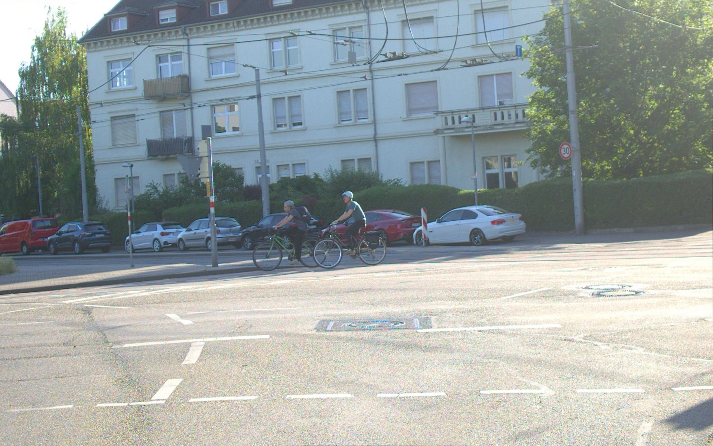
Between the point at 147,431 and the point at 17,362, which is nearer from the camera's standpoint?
the point at 147,431

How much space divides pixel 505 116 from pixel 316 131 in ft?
41.6

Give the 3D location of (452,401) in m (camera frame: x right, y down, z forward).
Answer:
(0.71, 1.32, 9.21)

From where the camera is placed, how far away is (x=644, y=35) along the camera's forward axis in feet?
158

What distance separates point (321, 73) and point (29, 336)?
2353 inches

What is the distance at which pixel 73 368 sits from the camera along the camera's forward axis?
38.5ft

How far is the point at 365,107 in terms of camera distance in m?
72.5

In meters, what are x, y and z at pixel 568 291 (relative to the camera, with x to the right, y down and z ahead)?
(2.93, 1.00, 17.38)

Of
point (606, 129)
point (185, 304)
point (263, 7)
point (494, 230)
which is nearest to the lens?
point (185, 304)

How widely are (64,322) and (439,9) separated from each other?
183ft

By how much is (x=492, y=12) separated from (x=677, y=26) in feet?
70.6

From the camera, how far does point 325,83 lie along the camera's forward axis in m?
73.6

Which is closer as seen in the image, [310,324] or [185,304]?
[310,324]

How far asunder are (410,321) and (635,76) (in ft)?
116

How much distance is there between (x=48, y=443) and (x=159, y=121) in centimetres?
7284

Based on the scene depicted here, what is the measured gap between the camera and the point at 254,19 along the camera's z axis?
75.6m

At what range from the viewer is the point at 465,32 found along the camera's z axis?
69051 millimetres

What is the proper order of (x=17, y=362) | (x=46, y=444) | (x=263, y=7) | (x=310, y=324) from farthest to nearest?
(x=263, y=7) > (x=310, y=324) > (x=17, y=362) > (x=46, y=444)

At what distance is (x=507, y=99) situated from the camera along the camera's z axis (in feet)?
224

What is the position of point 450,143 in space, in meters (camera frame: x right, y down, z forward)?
(5.12, -3.96, 67.91)

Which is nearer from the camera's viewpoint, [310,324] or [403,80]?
[310,324]

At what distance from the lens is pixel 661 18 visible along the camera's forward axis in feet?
160

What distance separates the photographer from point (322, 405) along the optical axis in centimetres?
906
